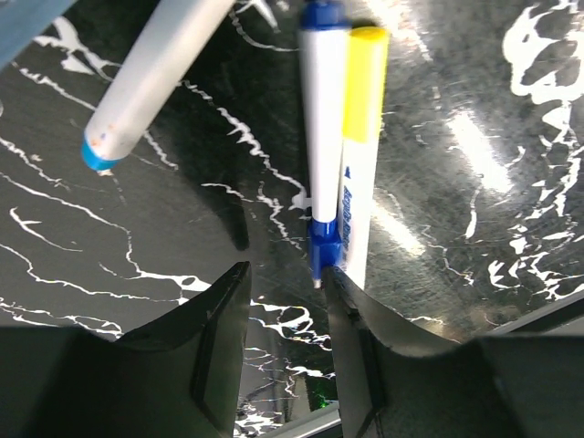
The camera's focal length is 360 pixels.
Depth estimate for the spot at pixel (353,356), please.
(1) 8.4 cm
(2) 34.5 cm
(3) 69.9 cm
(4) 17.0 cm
1

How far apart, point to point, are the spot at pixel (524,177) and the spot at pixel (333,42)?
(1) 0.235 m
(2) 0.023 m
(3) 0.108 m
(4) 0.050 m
3

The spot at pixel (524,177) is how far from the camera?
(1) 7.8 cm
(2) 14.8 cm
2

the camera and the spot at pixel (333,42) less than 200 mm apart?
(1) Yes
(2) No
1

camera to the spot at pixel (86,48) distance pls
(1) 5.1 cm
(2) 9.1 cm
2

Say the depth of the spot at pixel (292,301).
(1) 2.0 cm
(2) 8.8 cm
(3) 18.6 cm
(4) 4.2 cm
3

